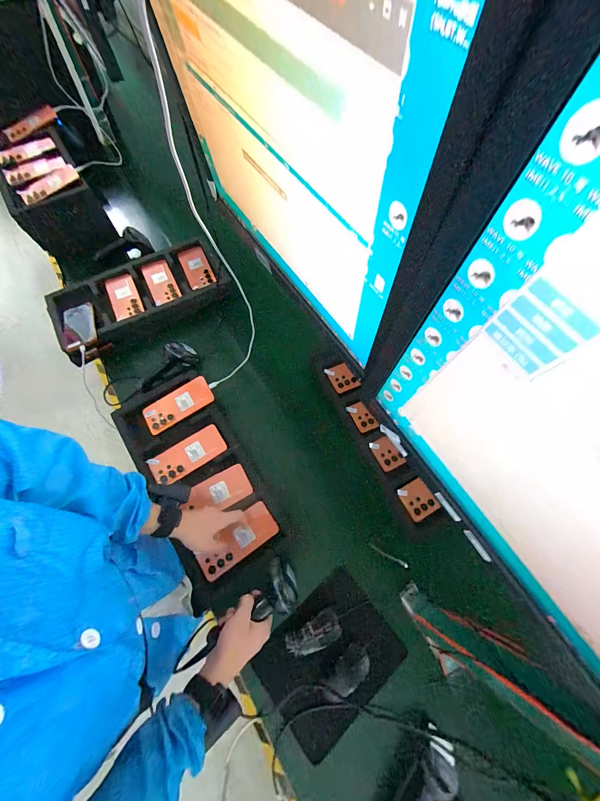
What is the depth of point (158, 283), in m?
0.881
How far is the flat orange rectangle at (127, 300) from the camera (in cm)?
85.2
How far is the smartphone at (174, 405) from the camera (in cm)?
71.4
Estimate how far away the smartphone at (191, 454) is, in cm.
68.2
